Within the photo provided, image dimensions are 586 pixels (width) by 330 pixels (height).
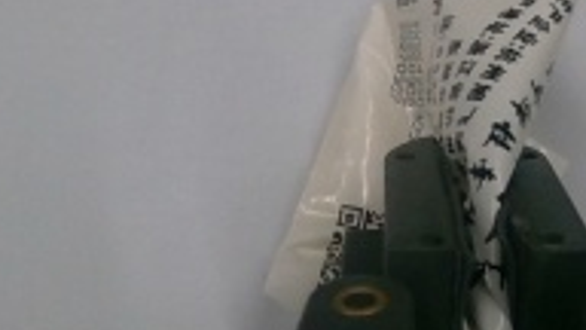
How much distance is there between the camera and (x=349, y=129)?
10.2 cm

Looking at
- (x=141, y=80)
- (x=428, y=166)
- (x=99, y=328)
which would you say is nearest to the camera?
(x=428, y=166)

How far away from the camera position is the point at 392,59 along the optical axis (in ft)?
0.35

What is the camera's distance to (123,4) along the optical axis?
5.66 inches

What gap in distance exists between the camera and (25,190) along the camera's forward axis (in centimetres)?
12.6

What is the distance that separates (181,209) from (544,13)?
70 mm

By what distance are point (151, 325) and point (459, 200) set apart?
0.06 meters

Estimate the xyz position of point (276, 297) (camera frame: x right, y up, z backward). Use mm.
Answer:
(-2, -21, -110)

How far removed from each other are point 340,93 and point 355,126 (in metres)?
0.02

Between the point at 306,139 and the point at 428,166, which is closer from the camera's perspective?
the point at 428,166

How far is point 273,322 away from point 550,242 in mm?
52

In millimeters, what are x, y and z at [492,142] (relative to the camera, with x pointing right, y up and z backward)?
(26, 3, -83)

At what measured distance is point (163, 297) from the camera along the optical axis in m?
0.11

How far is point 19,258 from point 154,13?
2.14 inches

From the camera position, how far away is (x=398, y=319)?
0.07m

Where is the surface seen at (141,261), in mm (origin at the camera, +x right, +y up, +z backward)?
(-25, -16, -118)

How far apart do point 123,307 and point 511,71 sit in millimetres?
73

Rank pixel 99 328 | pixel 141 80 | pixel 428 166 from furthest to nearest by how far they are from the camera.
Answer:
1. pixel 141 80
2. pixel 99 328
3. pixel 428 166

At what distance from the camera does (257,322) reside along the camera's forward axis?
0.363ft

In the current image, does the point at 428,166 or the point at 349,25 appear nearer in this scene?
the point at 428,166

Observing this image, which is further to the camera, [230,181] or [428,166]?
[230,181]

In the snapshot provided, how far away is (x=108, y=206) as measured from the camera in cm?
12.3

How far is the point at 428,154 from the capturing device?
0.299ft
